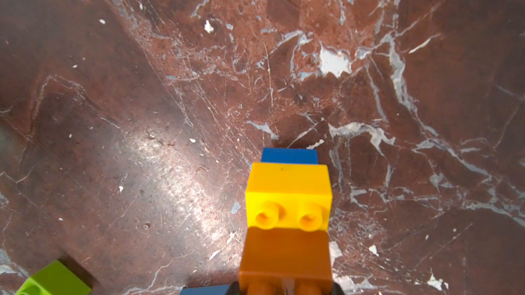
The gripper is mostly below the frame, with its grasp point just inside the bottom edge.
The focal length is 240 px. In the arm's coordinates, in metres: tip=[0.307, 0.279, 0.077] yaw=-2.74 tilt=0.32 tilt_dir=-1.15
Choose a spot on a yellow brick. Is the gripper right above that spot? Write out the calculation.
Yellow brick: at (289, 190)
Spot straight below the gripper: (284, 292)
Offset right in the image ≈ 0.001 m
Offset up in the image ≈ 0.038 m
Image right, in the arm's axes = (cos(yaw), sin(yaw)) = (cos(-2.74), sin(-2.74)) = (-0.920, -0.391)
Image up, in the arm's axes = (-sin(yaw), cos(yaw)) = (0.391, -0.920)
Move = offset right * image right + offset up * image up = 0.001 * (-0.920, -0.391) + 0.038 * (0.391, -0.920) = (0.014, -0.035) m
Goal = tip + move = (0.307, 0.279) + (0.014, -0.035) = (0.321, 0.244) m
Distance to move = sqrt(0.014^2 + (-0.035)^2) = 0.038 m
Lined up (within 0.02 m)? 0.038 >= 0.02, so no
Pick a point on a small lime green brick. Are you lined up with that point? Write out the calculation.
Small lime green brick: at (50, 293)
Spot straight below the gripper: (284, 292)
Offset right in the image ≈ -0.151 m
Offset up in the image ≈ -0.043 m
Image right, in the arm's axes = (cos(yaw), sin(yaw)) = (cos(-2.74), sin(-2.74)) = (-0.920, -0.391)
Image up, in the arm's axes = (-sin(yaw), cos(yaw)) = (0.391, -0.920)
Move = offset right * image right + offset up * image up = -0.151 * (-0.920, -0.391) + (-0.043) * (0.391, -0.920) = (0.122, 0.099) m
Goal = tip + move = (0.307, 0.279) + (0.122, 0.099) = (0.429, 0.378) m
Distance to move = sqrt(0.122^2 + 0.099^2) = 0.157 m
Lined up (within 0.02 m)? 0.157 >= 0.02, so no
